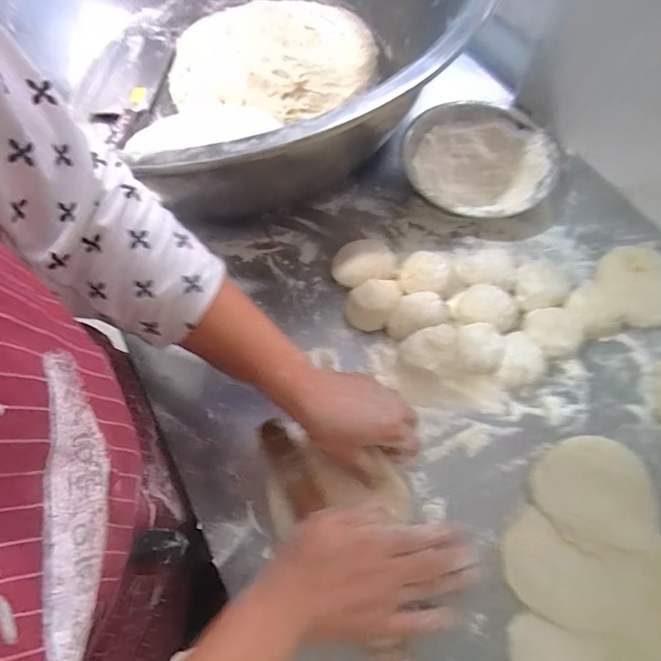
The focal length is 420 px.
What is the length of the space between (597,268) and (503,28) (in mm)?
476

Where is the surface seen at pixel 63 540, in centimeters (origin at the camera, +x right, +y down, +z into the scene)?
(-10.2, 8.0, 16.1)

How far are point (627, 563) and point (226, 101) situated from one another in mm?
674

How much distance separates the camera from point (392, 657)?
31.7 centimetres

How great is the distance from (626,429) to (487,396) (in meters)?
0.133

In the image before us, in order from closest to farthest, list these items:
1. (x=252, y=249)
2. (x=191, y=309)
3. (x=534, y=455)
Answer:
(x=191, y=309) < (x=534, y=455) < (x=252, y=249)

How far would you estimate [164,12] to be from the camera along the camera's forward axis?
26.80 inches

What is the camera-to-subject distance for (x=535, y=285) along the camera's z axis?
1.445ft

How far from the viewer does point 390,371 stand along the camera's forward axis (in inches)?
17.04

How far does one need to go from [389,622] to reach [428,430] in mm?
164

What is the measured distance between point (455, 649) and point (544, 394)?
0.787ft

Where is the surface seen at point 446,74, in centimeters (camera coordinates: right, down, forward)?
(17.9, -39.4, 64.7)

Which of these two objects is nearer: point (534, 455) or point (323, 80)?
point (534, 455)

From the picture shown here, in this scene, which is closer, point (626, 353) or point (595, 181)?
point (626, 353)

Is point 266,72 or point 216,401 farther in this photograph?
point 266,72

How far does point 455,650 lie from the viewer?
1.086ft

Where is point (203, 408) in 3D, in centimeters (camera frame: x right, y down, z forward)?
(-12.8, 7.9, 42.3)

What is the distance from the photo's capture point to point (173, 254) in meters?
0.281

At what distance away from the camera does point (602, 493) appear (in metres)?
0.373

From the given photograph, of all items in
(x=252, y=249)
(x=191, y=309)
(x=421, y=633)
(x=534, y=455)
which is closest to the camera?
(x=191, y=309)

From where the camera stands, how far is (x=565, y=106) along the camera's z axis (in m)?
0.494

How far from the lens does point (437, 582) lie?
329 mm

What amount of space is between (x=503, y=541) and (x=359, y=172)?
431mm
